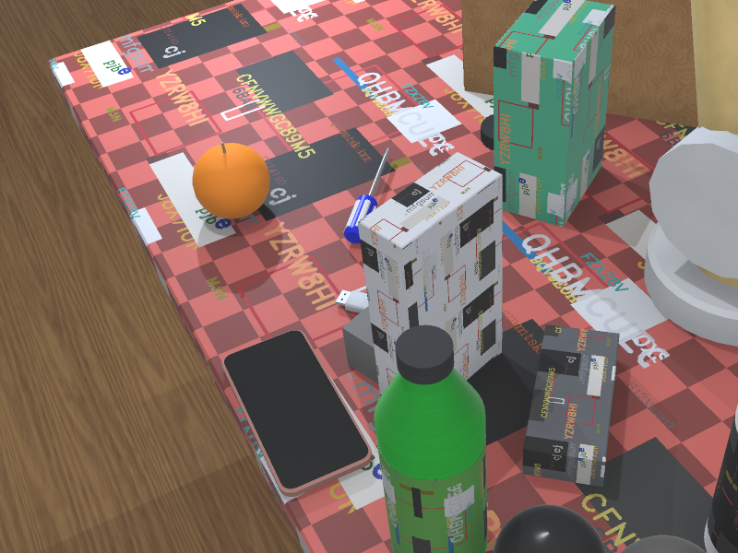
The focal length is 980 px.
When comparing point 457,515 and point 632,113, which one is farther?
point 632,113

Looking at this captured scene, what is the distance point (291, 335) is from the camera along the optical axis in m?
0.764

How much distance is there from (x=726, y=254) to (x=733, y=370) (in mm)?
88

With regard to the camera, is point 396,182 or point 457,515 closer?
point 457,515

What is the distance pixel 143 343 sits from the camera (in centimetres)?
177.5

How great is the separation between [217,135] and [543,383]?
465 mm

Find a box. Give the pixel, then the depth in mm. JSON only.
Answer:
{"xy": [437, 264], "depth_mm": 620}

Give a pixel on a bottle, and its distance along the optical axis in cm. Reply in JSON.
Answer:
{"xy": [432, 450], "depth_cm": 52.0}

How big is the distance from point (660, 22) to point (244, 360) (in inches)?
18.54

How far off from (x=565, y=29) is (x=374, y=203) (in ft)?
0.720

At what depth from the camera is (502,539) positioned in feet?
1.867

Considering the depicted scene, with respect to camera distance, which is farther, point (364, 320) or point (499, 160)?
point (499, 160)

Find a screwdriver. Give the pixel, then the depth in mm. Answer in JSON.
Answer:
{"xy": [363, 207], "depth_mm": 850}

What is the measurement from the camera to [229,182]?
2.763ft

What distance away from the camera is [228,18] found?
1158mm

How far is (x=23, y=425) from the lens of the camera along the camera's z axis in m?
1.660

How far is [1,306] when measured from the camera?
1.881m

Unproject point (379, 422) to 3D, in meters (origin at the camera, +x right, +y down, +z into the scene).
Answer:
(0.006, 0.080, 0.537)

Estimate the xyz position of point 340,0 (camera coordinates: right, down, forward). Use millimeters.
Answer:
(-33, -328, 1166)

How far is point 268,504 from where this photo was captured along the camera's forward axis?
4.924ft
